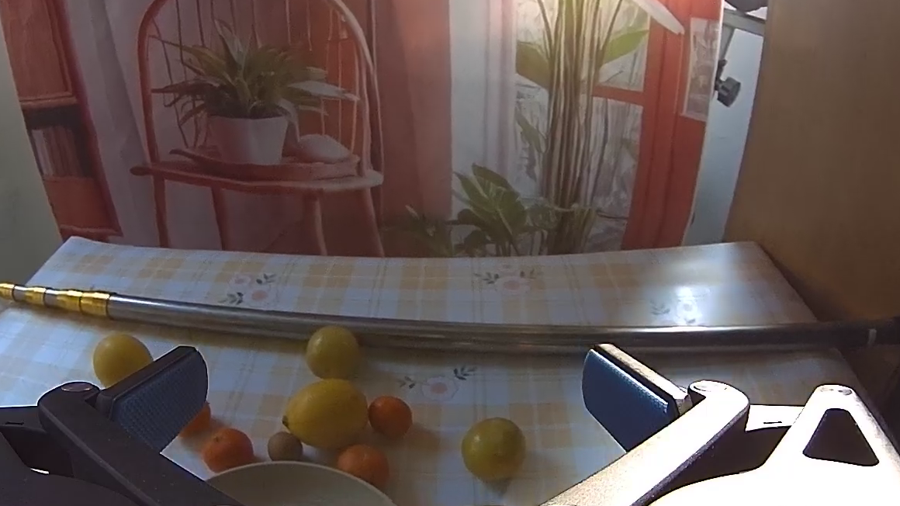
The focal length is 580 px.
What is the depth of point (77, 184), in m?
1.044
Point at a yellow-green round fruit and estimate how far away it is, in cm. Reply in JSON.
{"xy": [324, 416], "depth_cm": 41.2}
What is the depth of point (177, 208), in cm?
103.9
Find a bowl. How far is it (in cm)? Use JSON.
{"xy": [276, 486], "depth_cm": 38.5}
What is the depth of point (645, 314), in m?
0.548
